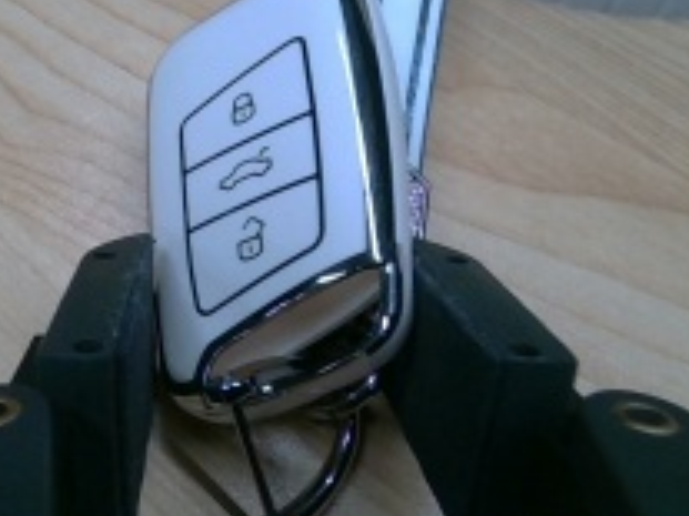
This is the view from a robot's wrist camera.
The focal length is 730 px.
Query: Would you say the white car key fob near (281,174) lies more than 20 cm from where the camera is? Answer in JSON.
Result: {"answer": false}
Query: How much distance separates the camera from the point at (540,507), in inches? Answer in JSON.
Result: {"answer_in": 3.0}
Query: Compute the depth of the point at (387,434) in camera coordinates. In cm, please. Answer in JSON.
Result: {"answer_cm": 10.6}
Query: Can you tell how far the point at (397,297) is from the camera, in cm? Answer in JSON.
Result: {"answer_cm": 8.4}
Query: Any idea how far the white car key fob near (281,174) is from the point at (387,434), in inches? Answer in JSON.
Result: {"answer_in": 1.6}
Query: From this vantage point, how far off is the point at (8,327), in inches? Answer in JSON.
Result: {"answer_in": 4.2}
